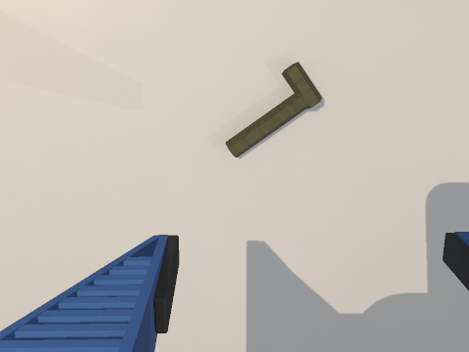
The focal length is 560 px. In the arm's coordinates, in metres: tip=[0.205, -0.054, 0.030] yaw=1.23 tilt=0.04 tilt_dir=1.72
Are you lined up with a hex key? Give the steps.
Hex key: at (278, 112)
Going straight down, the gripper lands at: (278, 174)
Error right in the picture ≈ -0.001 m
Error up in the picture ≈ 0.023 m
Picture right, in the arm's axes = (cos(yaw), sin(yaw)) = (cos(1.23), sin(1.23)) = (0.334, 0.942)
Picture up, in the arm's axes = (-sin(yaw), cos(yaw)) = (-0.942, 0.334)
Move = error right * picture right + error up * picture up = -0.001 * (0.334, 0.942) + 0.023 * (-0.942, 0.334) = (-0.022, 0.007) m
Target = tip + move = (0.205, -0.054) + (-0.022, 0.007) = (0.183, -0.047) m
Length of the move = sqrt((-0.022)^2 + 0.007^2) = 0.023 m
Lined up (within 0.02 m)? 0.023 >= 0.02, so no
